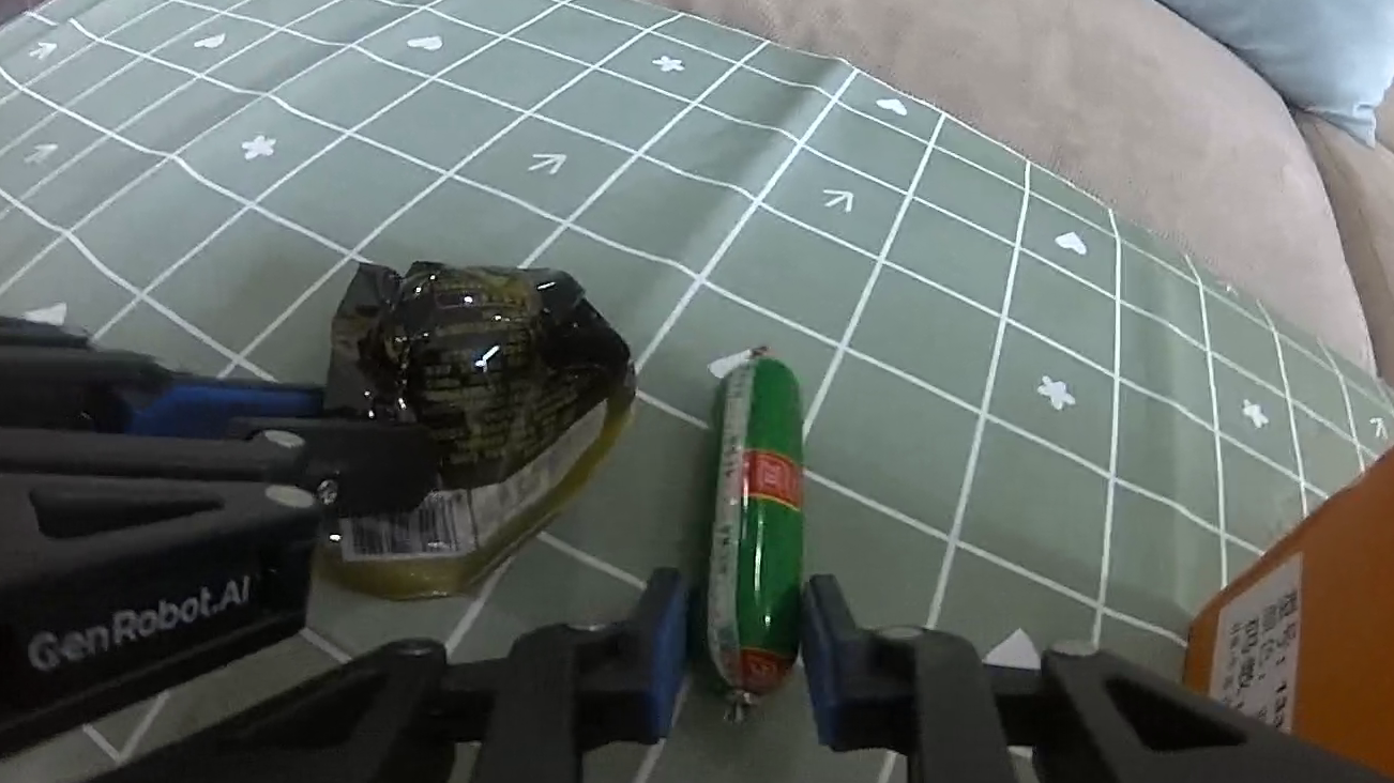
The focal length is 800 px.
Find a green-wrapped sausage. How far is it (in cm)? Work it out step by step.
Position in the image: (760, 482)
Edges: (712, 527), (801, 531)
Size in pixels = √((801 - 712)² + (531 - 527)²) = 89 px
True size ≈ 1.6 cm
Depth = focal length × true size / size in pixels = 800 × 1.6 / 89 = 14.4 cm
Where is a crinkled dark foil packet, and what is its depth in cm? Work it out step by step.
Position in the image: (499, 362)
Edges: (480, 267), (480, 574)
Size in pixels = 574 - 267 = 307 px
True size ≈ 6.5 cm
Depth = focal length × true size / size in pixels = 800 × 6.5 / 307 = 16.9 cm
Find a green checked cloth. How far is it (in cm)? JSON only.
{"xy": [1058, 433], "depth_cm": 23.6}
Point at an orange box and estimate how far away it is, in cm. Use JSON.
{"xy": [1391, 612], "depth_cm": 11.7}
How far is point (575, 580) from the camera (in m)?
0.169
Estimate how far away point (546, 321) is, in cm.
15.7
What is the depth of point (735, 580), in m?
0.136
